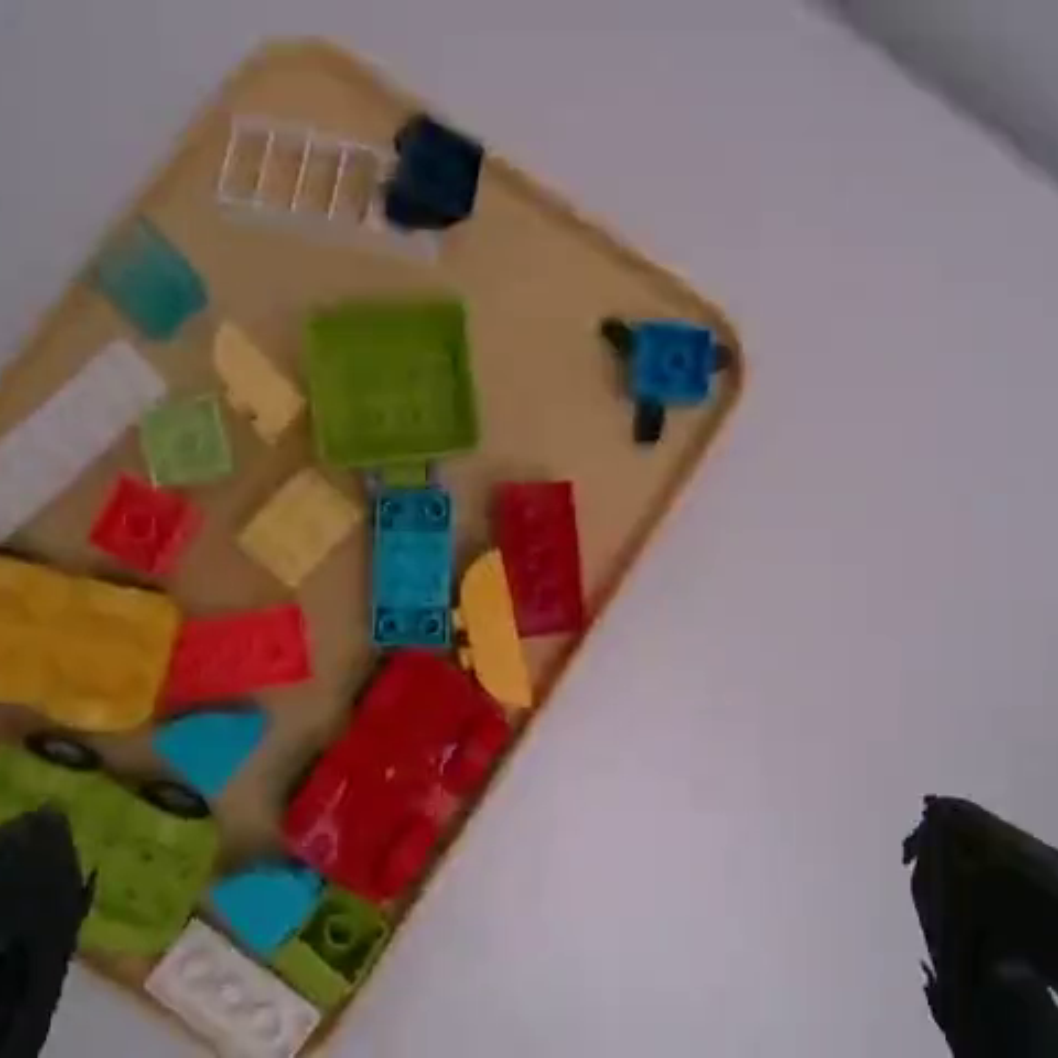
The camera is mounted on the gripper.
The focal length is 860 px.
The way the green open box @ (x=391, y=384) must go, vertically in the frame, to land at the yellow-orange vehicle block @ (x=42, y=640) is down.
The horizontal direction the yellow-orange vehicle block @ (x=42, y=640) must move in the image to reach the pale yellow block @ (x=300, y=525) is right.
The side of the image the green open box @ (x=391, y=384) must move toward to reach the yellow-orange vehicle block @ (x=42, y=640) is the left.
